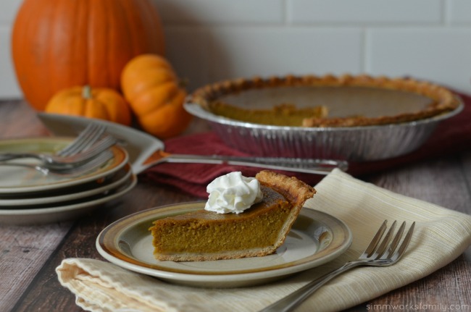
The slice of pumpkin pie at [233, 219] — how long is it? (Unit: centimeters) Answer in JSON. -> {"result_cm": 11}
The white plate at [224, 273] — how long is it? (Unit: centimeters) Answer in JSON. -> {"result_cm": 16}
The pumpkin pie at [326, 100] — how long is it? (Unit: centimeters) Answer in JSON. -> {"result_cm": 25}
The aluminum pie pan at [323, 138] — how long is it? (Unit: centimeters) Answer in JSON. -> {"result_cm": 23}
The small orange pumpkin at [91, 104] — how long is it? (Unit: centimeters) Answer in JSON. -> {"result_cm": 8}
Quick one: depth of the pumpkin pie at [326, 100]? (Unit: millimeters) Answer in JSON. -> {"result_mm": 981}
